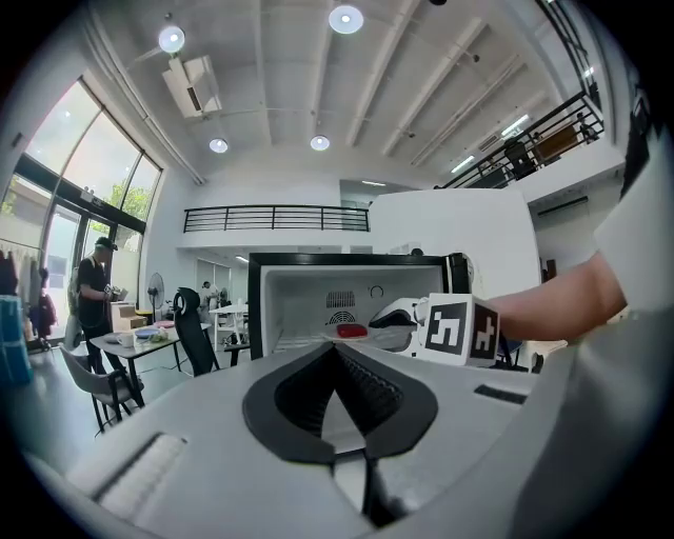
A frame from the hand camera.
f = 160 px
measured depth of the spot at [466, 210] = 2.05 metres
extra camera distance the spot at [335, 246] compared to the spot at [201, 352] = 4.01 metres
depth at the spot at [268, 176] = 4.35 metres
